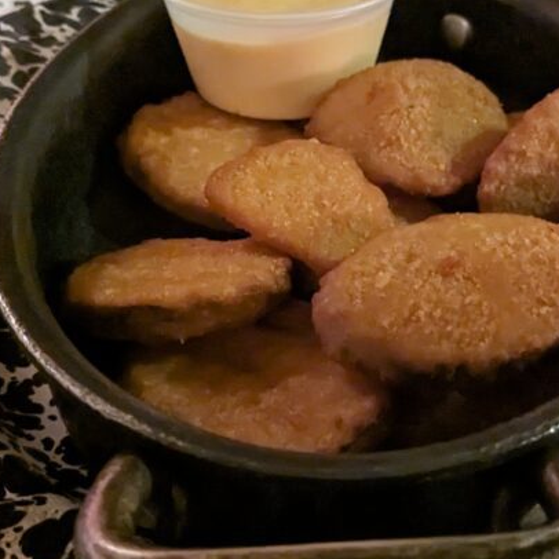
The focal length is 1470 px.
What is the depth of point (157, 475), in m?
0.274
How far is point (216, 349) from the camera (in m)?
0.328
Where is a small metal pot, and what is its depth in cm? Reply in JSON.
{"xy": [342, 500], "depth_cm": 26.8}
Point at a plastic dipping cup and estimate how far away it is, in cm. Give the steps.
Position in the image: (277, 40)
Endpoints: (178, 35), (390, 3)
Size in pixels = √((390 − 178)² + (35 − 3)²) = 214 px
True size ≈ 5.6 cm
Distance = focal length × true size ÷ size in pixels = 1470 × 5.6 ÷ 214 = 38.5 cm
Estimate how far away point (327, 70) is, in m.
0.388
